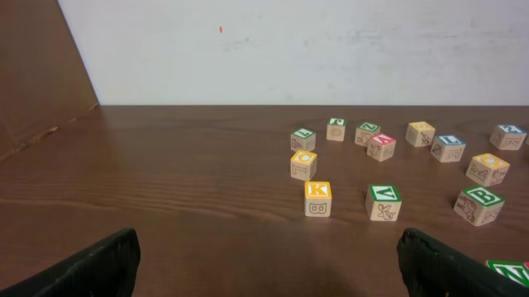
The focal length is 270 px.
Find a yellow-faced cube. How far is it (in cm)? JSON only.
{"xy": [318, 195], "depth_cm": 31.0}
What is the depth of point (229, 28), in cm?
55.5
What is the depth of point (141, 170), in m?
0.426
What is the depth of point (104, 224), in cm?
32.9
